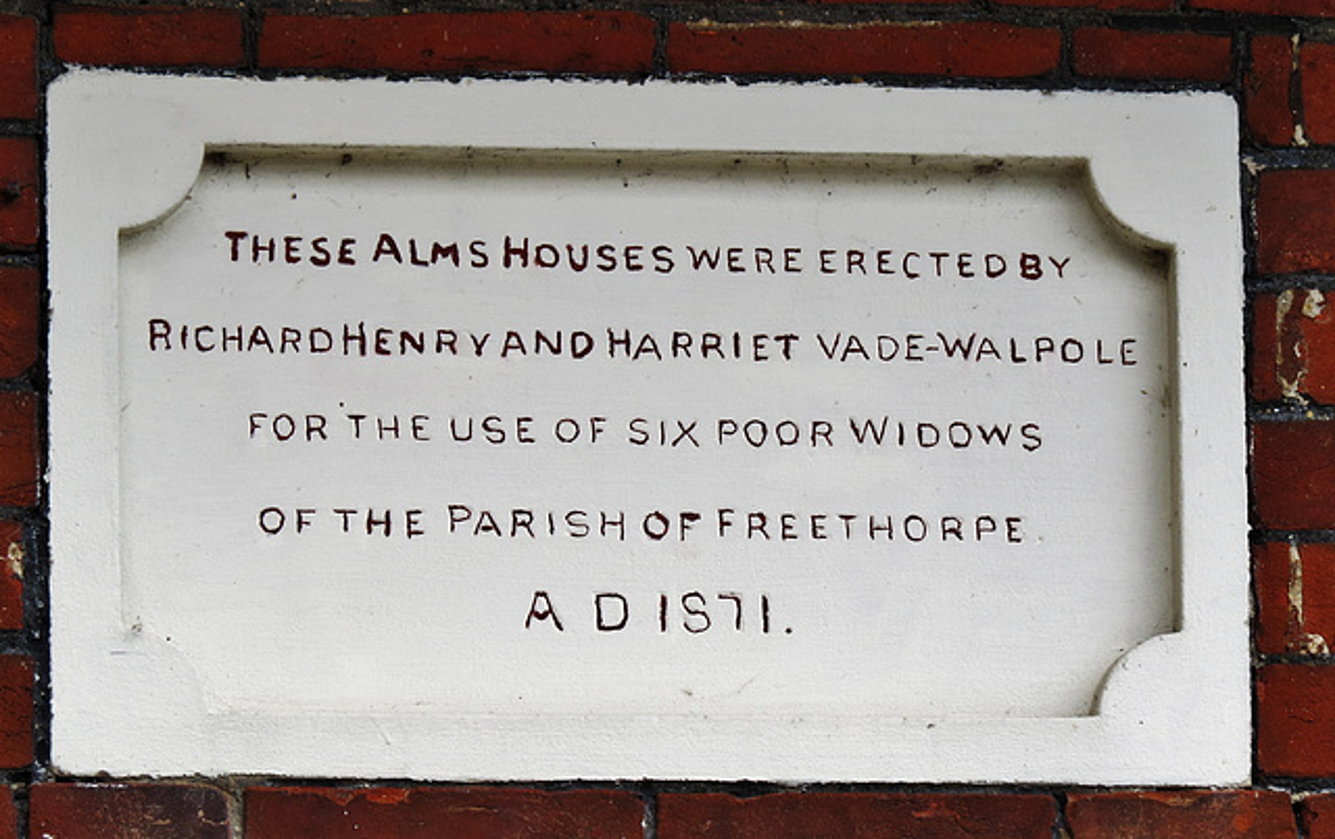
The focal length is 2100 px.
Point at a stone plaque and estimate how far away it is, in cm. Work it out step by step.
Location: (643, 433)
Endpoints: (59, 416), (1235, 449)
Apparent size = sqrt((1235 - 59)**2 + (449 - 416)**2) = 1176 px
True size ~ 66.8 cm
Distance = focal length * true size / apparent size = 2100 * 66.8 / 1176 = 119.3 cm
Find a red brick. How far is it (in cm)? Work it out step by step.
Location: (464, 42)
Endpoints: (259, 42), (651, 42)
Apparent size = 651 - 259 = 392 px
True size ~ 22.4 cm
Distance = focal length * true size / apparent size = 2100 * 22.4 / 392 = 120.0 cm
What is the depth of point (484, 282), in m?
1.198
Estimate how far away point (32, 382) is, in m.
1.176
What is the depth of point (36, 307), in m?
1.178
